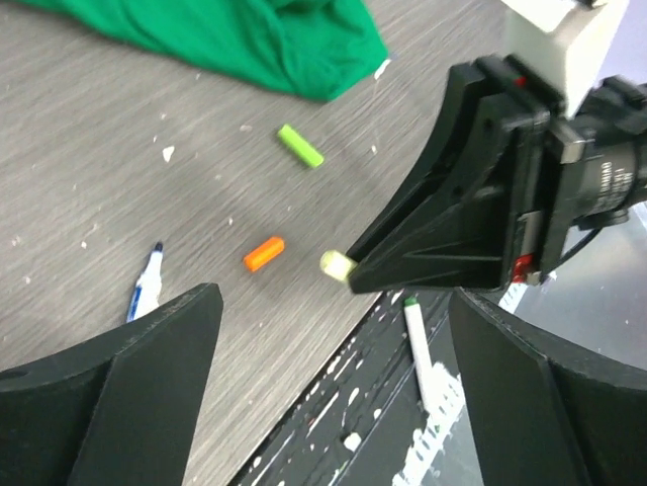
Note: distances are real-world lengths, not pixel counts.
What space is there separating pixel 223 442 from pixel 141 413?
0.713ft

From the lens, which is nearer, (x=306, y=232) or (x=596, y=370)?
(x=596, y=370)

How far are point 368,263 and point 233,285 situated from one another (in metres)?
0.123

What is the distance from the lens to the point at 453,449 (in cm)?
37.6

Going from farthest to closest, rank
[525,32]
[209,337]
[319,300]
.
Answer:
[319,300]
[525,32]
[209,337]

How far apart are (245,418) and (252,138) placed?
0.205 m

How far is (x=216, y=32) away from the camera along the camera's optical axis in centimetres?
33.0

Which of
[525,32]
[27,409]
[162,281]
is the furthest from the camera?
[162,281]

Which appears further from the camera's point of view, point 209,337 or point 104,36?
point 104,36

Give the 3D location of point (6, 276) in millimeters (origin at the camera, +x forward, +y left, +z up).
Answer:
(246, 176, -19)

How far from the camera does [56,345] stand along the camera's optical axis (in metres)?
0.251

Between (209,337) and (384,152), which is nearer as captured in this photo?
(209,337)

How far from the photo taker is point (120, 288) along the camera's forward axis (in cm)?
27.4

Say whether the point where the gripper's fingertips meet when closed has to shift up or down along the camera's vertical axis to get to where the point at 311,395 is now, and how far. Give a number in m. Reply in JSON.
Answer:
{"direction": "down", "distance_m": 0.094}

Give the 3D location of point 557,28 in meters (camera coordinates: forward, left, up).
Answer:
(0.154, -0.085, 0.077)

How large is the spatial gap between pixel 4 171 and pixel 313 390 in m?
0.242

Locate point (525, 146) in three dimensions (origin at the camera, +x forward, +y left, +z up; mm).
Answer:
(164, -77, 37)

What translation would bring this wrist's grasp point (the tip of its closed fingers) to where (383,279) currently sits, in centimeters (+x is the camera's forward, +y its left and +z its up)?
(8.2, -2.9, -0.1)

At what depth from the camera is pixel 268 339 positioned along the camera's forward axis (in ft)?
1.035

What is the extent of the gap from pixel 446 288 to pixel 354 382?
146 mm

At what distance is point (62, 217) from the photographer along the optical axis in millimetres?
266

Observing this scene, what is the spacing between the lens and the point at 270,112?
35.5 centimetres

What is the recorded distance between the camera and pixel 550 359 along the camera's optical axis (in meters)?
0.081

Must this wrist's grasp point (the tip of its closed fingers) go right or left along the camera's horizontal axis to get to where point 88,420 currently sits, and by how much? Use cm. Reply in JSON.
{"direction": "left", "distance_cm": 4.2}

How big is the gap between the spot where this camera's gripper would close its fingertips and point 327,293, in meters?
0.199

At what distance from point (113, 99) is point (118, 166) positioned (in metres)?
0.047

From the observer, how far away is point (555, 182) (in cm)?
17.4
